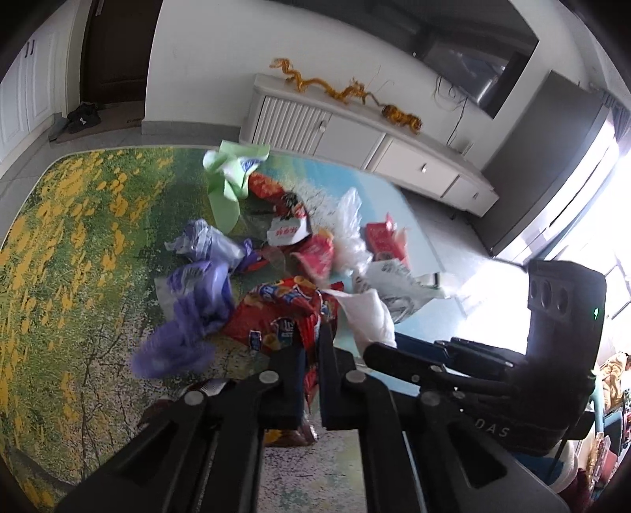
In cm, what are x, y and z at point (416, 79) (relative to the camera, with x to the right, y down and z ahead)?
(58.5, -104.6, 96.4)

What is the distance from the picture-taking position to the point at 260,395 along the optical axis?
0.072 m

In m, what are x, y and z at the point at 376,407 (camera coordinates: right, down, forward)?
(0.020, 0.044, 0.065)

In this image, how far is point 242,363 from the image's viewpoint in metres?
0.154

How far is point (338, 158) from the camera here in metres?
1.085

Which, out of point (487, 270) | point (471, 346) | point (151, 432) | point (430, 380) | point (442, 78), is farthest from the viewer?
point (487, 270)

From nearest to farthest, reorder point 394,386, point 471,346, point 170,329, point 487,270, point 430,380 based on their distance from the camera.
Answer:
point 430,380 < point 170,329 < point 471,346 < point 394,386 < point 487,270

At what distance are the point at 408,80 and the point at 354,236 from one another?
1.338 meters

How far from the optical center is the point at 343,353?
98 mm

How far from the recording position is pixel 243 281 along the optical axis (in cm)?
19.3

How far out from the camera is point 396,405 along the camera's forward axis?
2.77 inches

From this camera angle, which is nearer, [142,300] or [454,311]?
[142,300]

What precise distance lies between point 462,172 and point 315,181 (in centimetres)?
138.5

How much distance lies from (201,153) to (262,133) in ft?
2.505

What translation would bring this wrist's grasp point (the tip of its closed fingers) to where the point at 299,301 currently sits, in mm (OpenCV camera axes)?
(-6, -16, -3)

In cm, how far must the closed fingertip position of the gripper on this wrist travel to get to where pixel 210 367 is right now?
7.8

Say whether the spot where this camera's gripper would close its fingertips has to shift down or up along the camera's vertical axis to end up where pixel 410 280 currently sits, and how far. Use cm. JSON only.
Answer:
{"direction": "up", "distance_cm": 2.2}

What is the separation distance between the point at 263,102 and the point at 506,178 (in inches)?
71.63

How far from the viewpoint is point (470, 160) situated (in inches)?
58.51

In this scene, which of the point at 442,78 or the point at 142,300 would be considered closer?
the point at 142,300

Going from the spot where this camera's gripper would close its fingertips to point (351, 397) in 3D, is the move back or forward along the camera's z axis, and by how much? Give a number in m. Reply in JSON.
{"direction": "back", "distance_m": 0.057}

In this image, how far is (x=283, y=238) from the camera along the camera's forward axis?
0.196 metres

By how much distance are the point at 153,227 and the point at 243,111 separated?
1172 mm

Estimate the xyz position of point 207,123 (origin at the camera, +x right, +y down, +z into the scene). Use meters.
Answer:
(-0.565, -0.765, 1.052)

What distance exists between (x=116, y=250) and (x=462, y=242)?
177.6 cm

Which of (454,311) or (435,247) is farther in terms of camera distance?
(435,247)

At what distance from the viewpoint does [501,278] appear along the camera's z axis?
1.452 metres
